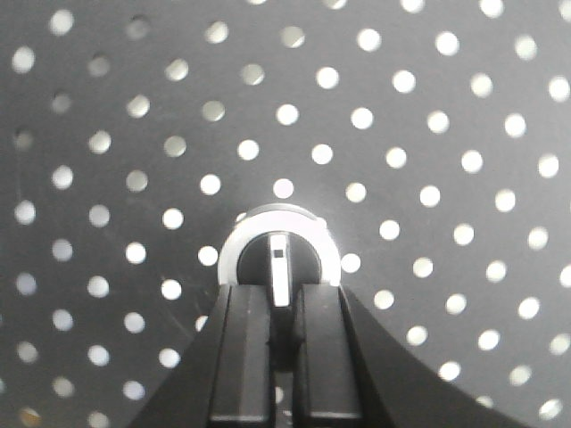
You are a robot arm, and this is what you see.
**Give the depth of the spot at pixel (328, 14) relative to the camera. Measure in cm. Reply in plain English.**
Approximately 13 centimeters.

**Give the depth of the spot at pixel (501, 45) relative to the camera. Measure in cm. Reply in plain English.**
Approximately 14 centimeters.

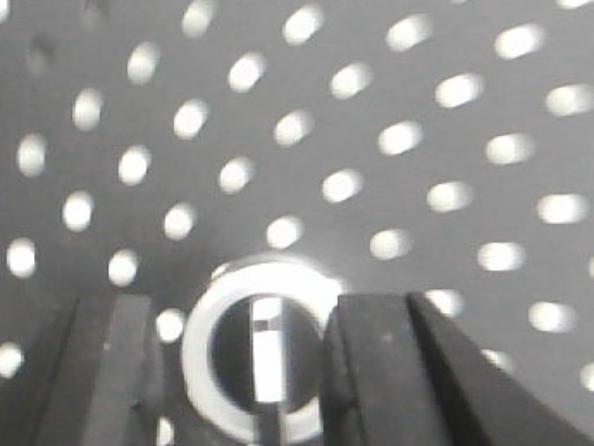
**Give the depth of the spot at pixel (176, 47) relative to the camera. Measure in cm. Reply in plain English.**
Approximately 17 centimeters.

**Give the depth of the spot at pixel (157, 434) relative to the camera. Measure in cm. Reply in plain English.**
Approximately 11 centimeters.

